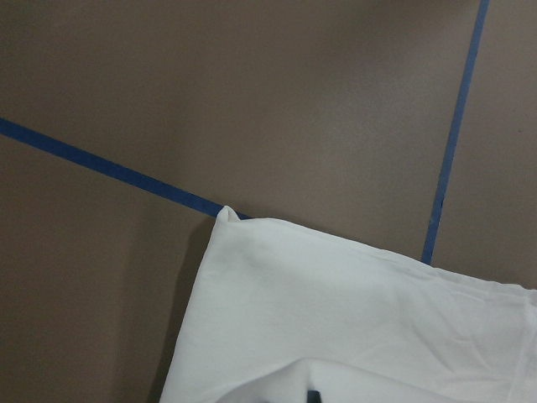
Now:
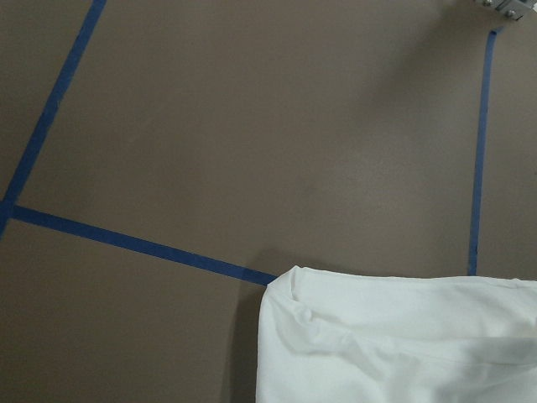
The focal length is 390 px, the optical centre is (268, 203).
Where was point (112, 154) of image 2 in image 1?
[28, 38]
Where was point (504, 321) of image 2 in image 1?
[462, 282]
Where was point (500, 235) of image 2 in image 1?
[471, 191]
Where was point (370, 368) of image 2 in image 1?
[304, 314]
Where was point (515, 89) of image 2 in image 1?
[511, 37]
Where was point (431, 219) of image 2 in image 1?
[396, 164]
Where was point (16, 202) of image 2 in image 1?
out of view
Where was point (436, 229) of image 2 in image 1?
[400, 175]
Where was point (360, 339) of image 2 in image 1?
[297, 282]
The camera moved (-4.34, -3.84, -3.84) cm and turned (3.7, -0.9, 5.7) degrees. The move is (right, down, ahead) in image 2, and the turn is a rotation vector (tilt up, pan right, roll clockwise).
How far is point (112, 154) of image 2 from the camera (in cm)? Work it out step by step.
Same point in image 1: (28, 38)
Lens distortion: small
With the camera's turn undone = (28, 38) rotated by (-3.7, 0.9, -5.7) degrees = (28, 92)
Disparity in x = 28 − 112 = -84 px
Pixels from centre = 28 − 268 = -240 px
Depth = (focal length × move right − pixels from centre × move ahead) ÷ disparity = (390 × (-4.34) − (-240) × (-3.84)) ÷ (-84) = (-1692.6 − 921.6) ÷ (-84) = -2614.2 ÷ (-84) = 31.1 cm
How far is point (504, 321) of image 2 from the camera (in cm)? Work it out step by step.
Same point in image 1: (462, 282)
Lens distortion: small
With the camera's turn undone = (462, 282) rotated by (-3.7, 0.9, -5.7) degrees = (481, 289)
Disparity in y = 289 − 321 = -32 px
Pixels from centre = 289 − 203 = 86 px
Depth = (focal length × move down − pixels from centre × move ahead) ÷ disparity = (390 × (-3.84) − 86 × (-3.84)) ÷ (-32) = (-1497.6 − (-330.24)) ÷ (-32) = -1167.36 ÷ (-32) = 36.5 cm
